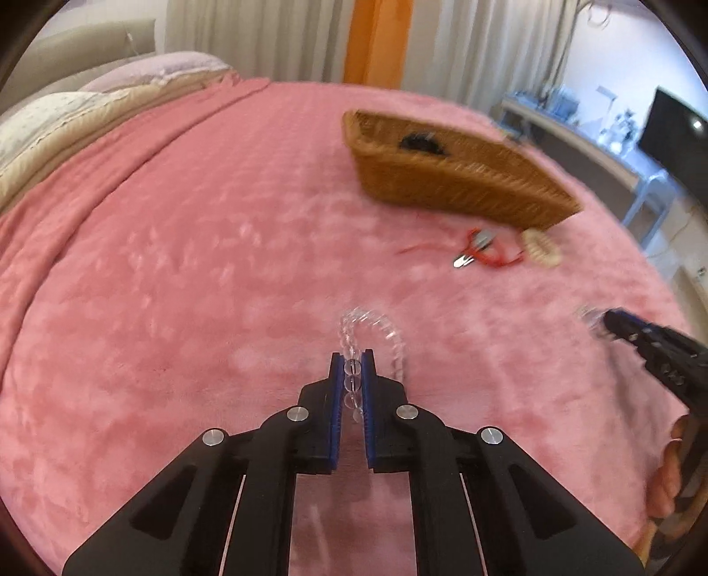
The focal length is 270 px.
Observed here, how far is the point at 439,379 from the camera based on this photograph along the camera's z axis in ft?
0.458

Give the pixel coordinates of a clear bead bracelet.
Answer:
(390, 328)

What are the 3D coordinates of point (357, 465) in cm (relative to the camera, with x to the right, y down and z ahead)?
(0.2, 7.7, 10.5)

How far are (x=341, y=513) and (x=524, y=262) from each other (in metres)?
0.252

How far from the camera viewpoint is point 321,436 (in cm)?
7.0

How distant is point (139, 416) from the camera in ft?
0.319

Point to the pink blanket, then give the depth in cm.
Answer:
(177, 266), 16.9 cm

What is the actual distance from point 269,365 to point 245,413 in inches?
1.12

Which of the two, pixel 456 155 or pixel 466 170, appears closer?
pixel 466 170

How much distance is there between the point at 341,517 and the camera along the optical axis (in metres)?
0.088

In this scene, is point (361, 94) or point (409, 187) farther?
point (361, 94)

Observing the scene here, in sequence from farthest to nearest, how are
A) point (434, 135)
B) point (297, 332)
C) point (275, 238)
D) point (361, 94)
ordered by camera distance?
point (361, 94), point (434, 135), point (275, 238), point (297, 332)

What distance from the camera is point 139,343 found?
0.407ft

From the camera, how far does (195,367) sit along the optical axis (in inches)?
4.86

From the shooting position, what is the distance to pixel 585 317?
0.189m

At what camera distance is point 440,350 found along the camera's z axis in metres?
0.152

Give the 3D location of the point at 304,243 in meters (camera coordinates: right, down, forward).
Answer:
(-0.037, -0.038, 0.201)

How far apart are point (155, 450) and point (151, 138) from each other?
1.745 feet

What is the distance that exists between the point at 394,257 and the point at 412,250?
20mm
